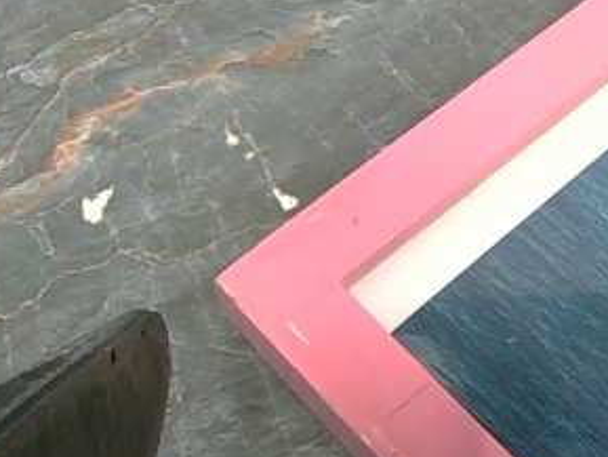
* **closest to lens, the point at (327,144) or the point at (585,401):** point at (585,401)
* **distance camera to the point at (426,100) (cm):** 24.9
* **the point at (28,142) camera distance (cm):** 25.2
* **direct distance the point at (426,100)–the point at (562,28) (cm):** 4.2
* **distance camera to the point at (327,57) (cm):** 25.9
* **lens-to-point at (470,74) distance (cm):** 25.3
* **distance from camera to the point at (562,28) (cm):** 23.3
